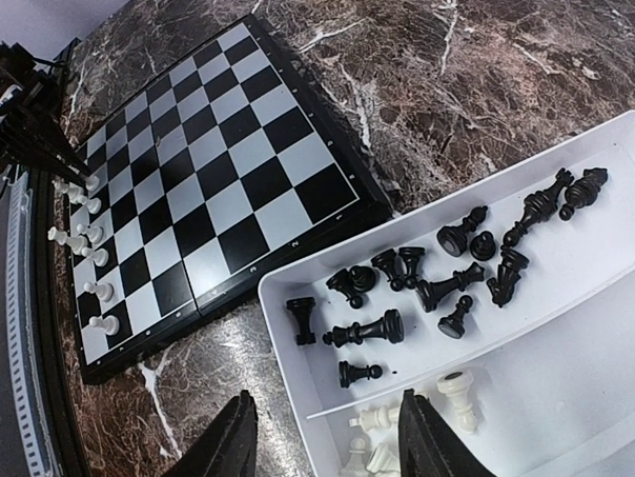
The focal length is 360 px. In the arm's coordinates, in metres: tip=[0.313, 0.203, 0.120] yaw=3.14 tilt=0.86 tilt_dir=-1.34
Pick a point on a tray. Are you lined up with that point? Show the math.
Tray: pixel (610, 294)
Going straight down, the gripper lands at: (378, 390)
Error right in the image ≈ 0.145 m
Error up in the image ≈ 0.038 m
Image right, in the arm's axes = (cos(yaw), sin(yaw)) = (cos(3.14), sin(3.14)) = (-1.000, 0.002)
Image up, in the arm's axes = (-sin(yaw), cos(yaw)) = (-0.002, -1.000)
Move = error right × image right + error up × image up = 0.145 × (-1.000, 0.002) + 0.038 × (-0.002, -1.000) = (-0.145, -0.038) m
Target = tip + move = (0.313, 0.203) + (-0.145, -0.038) = (0.168, 0.165) m
Distance to move = √((-0.145)² + (-0.038)²) = 0.150 m
Lined up (within 0.02 m)? 0.150 ≥ 0.02, so no
